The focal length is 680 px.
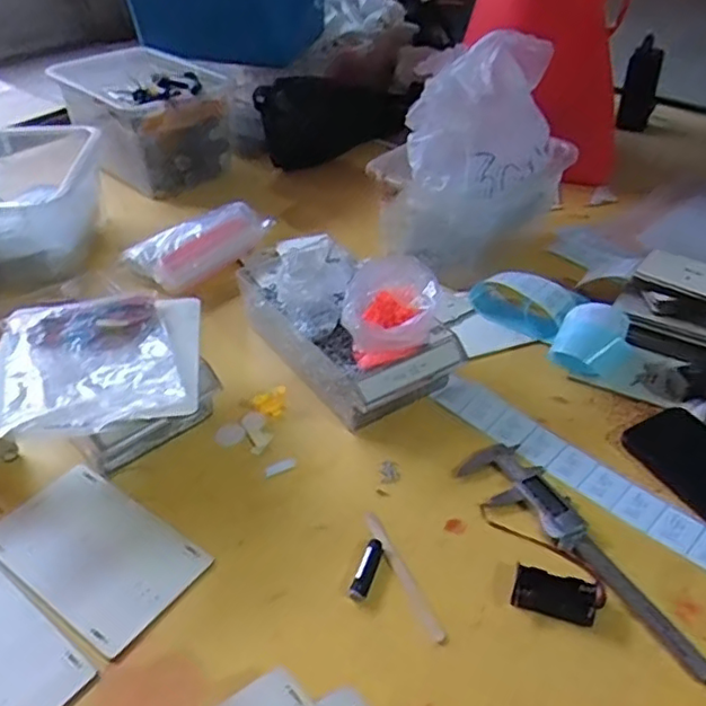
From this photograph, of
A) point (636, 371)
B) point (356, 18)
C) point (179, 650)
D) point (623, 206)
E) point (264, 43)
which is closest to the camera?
point (179, 650)

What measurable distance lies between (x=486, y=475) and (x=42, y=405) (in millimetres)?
376

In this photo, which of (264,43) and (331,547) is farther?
(264,43)

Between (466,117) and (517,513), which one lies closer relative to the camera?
(517,513)

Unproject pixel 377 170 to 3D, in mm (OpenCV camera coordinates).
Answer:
(29, -219, 820)

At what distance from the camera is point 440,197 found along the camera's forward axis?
787 millimetres

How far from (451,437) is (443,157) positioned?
34.5 centimetres

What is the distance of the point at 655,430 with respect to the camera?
2.088 ft

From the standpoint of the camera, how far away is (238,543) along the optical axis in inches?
21.46

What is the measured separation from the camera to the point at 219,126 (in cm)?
106.8

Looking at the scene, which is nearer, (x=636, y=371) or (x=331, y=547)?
(x=331, y=547)

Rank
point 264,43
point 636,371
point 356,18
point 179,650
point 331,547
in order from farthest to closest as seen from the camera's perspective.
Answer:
point 356,18
point 264,43
point 636,371
point 331,547
point 179,650

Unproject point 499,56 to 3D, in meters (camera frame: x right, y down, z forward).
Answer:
(0.165, -0.333, 0.769)

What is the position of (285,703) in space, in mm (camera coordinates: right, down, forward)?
(-37, 191, 372)

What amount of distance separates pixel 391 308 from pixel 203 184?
0.538 meters

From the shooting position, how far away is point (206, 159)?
107.7 cm

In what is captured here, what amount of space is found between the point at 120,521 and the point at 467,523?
28.4 centimetres

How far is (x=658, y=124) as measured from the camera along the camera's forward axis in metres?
1.496

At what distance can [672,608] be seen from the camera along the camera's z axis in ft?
1.646

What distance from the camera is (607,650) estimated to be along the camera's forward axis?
47.5cm

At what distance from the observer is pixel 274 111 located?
1.138m

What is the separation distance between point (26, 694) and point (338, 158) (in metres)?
0.941

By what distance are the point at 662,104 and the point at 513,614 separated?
1290 millimetres
